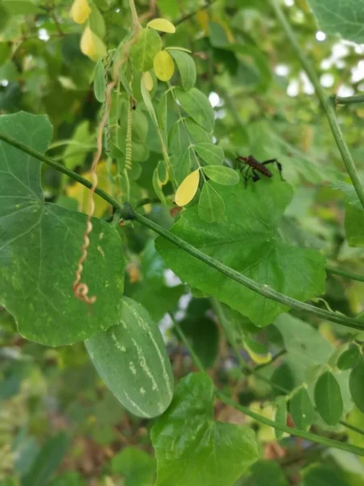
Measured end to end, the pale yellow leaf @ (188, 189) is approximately 17 millimeters.
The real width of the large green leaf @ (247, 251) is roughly 68 millimeters.
